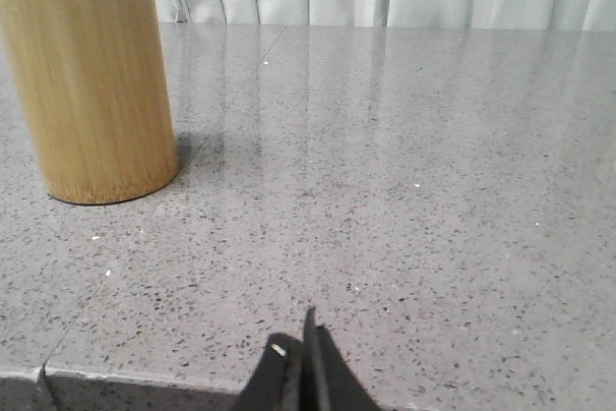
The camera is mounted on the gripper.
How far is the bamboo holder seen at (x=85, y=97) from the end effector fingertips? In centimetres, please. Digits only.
20.2
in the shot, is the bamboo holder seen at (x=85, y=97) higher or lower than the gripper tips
higher
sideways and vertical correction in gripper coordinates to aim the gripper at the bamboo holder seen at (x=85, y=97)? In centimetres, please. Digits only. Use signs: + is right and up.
-10.8, 4.5
